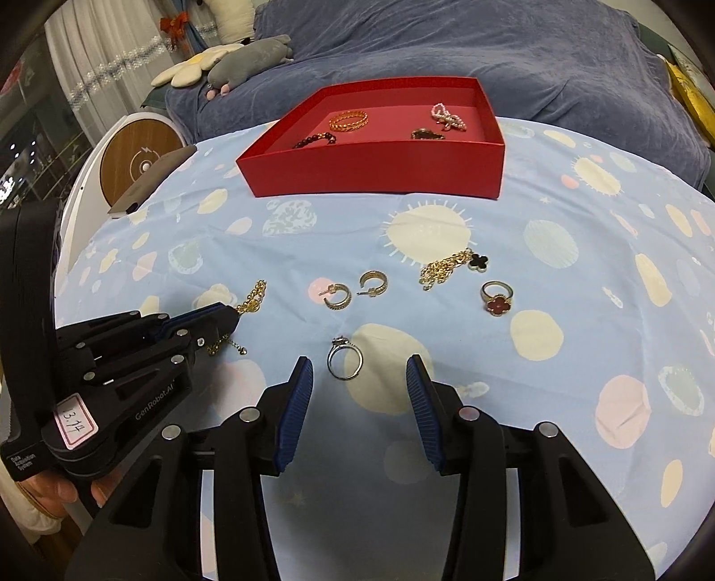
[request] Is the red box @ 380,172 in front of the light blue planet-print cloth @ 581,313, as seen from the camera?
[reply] No.
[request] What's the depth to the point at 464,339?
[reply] Approximately 14 centimeters.
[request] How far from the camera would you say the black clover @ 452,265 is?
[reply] Approximately 17 centimeters.
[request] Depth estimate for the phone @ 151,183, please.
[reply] Approximately 40 centimeters.
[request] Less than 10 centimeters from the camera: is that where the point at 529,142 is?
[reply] No.
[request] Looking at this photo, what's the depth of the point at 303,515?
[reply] Approximately 10 centimeters.
